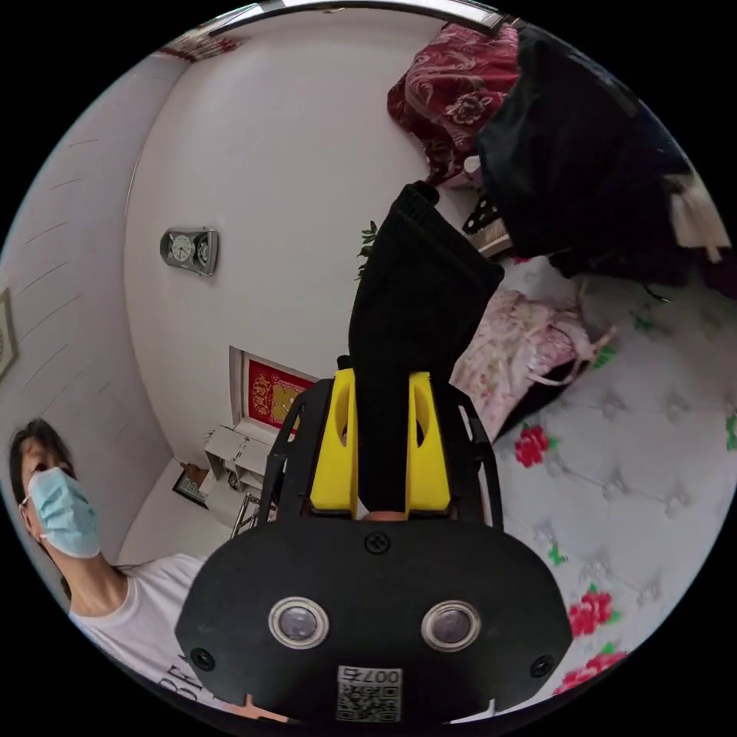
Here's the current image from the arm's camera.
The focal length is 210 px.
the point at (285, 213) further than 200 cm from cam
No.

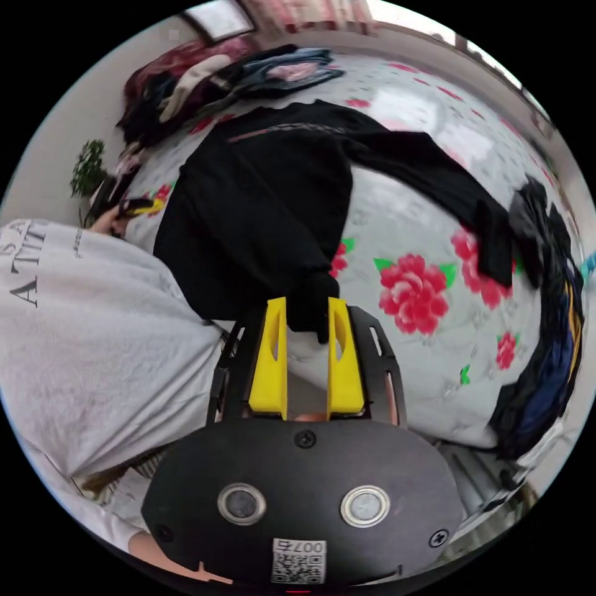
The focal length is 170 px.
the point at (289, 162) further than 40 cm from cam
No.

